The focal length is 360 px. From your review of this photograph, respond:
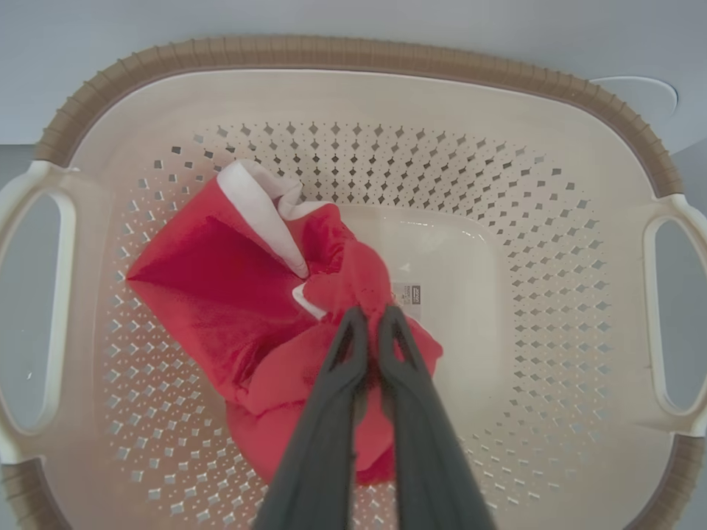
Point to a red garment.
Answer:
[219,295]

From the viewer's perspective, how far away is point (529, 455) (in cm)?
18.0

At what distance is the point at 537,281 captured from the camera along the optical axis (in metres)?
0.208

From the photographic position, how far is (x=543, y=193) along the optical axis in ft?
0.654

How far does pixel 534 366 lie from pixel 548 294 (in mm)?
44

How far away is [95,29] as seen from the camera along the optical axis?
0.176 meters

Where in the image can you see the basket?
(359,51)

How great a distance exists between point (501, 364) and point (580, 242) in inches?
3.56

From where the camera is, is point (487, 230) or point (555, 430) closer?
point (555, 430)

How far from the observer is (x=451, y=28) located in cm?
17.9

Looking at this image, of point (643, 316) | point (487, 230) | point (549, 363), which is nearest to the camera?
point (643, 316)

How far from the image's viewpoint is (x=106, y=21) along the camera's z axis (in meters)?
0.173

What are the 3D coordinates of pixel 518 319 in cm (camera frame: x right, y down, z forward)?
(10.5, 3.5, 21.9)

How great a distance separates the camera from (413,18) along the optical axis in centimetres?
17.4

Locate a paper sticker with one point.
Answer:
[407, 295]

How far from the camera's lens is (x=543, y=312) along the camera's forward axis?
7.98 inches

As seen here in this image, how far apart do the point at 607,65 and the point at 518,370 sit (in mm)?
189

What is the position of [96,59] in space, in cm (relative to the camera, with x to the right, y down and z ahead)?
(-13.3, -10.7, 19.1)

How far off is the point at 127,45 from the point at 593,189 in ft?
0.800
